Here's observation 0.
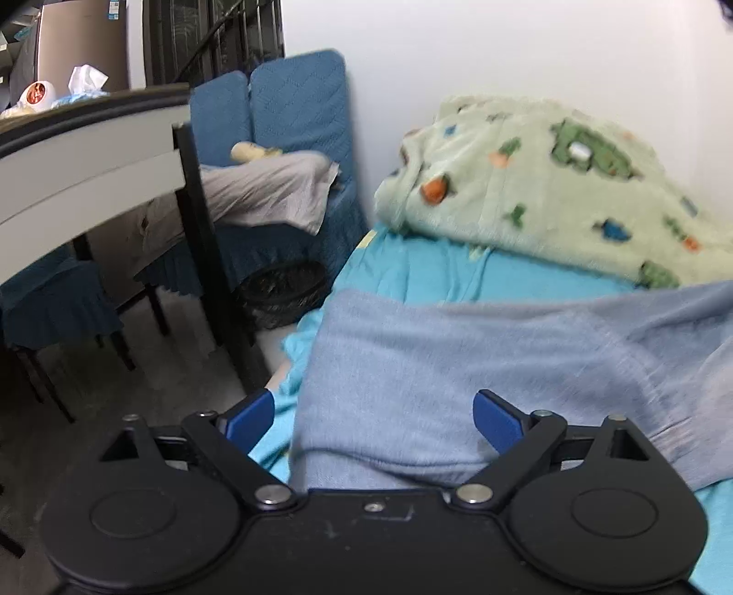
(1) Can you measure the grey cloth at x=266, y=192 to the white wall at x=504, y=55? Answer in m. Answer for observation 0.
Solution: 0.826
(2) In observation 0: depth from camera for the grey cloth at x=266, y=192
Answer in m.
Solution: 0.711
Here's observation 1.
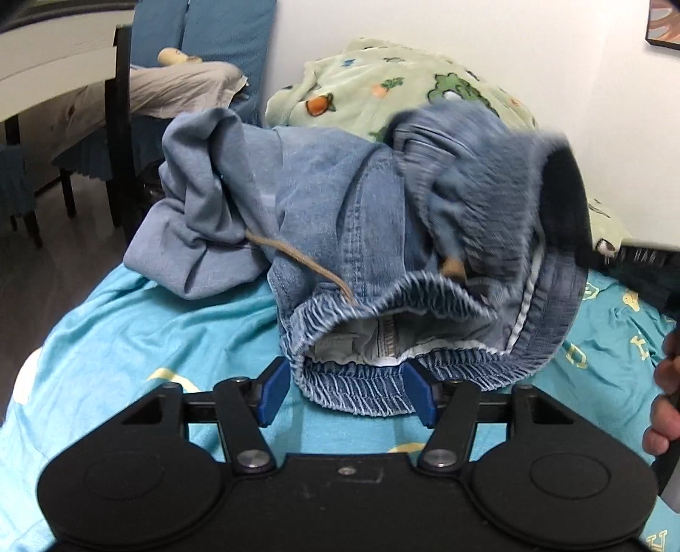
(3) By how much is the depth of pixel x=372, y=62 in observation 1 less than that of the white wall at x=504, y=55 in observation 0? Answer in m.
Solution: 0.163
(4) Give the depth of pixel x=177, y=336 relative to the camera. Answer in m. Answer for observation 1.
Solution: 0.206
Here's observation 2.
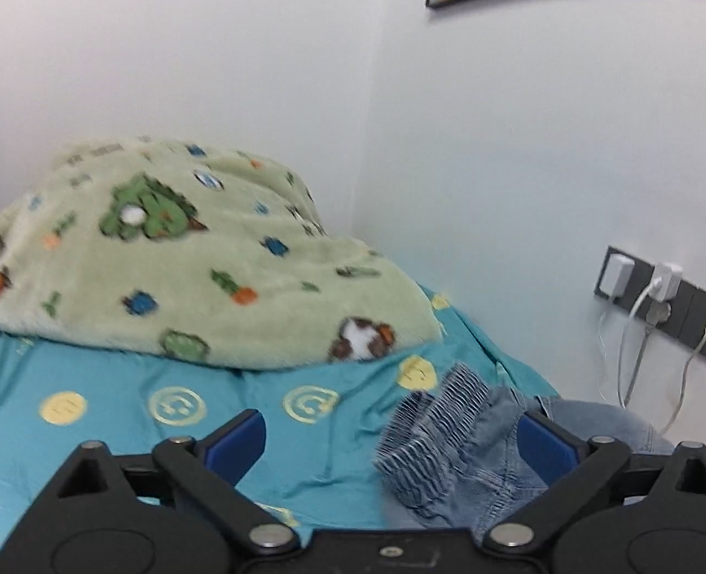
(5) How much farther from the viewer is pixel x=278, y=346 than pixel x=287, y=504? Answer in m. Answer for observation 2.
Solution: 0.211
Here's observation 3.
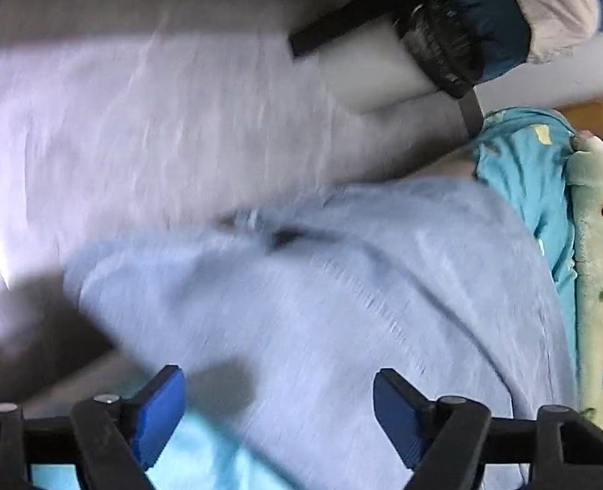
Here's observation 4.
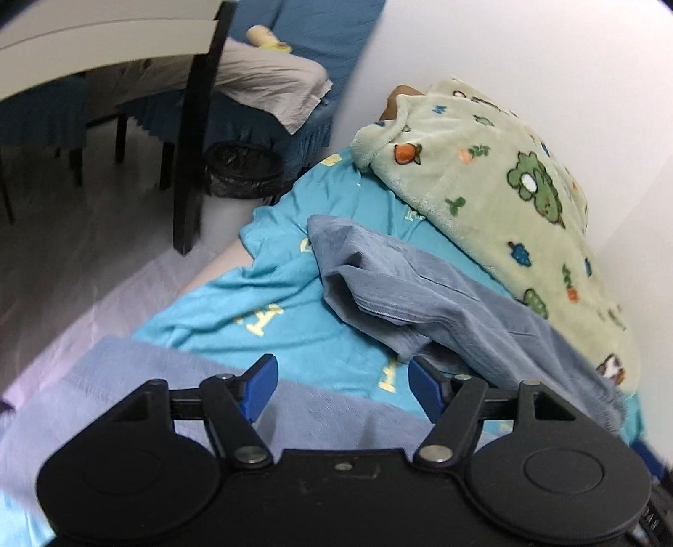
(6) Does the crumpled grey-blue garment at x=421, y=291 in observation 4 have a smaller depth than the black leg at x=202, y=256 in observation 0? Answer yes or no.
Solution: yes
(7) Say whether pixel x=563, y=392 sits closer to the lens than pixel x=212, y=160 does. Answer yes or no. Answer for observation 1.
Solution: no
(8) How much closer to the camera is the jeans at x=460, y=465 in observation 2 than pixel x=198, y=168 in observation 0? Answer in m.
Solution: 0.209
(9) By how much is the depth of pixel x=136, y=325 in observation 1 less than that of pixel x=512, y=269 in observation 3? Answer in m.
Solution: 0.236
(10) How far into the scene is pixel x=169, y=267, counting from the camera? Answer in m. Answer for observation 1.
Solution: 0.201
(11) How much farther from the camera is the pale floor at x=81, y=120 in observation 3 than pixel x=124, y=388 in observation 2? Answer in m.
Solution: 0.100
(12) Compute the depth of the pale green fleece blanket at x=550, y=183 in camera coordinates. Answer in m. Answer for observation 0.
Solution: 0.457
